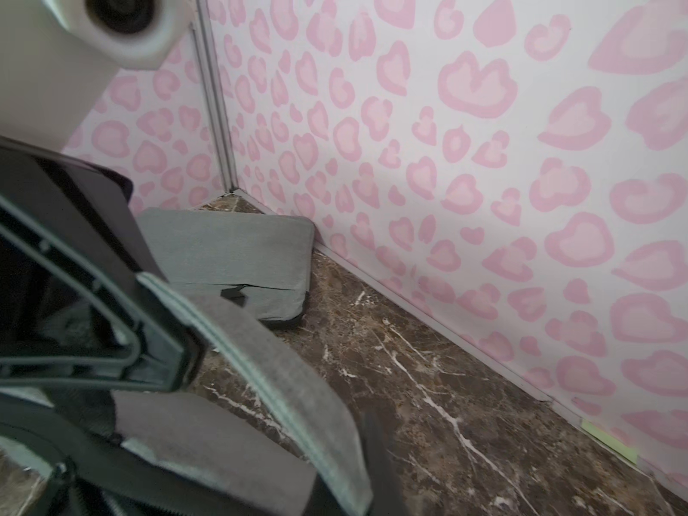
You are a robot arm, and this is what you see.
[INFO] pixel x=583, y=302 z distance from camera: 0.393 m
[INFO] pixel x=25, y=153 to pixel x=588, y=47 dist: 0.436 m
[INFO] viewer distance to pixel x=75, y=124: 0.117 m
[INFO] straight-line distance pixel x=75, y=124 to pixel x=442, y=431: 0.490 m
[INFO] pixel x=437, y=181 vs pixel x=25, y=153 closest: Pixel x=25, y=153
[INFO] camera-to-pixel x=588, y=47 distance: 0.290 m
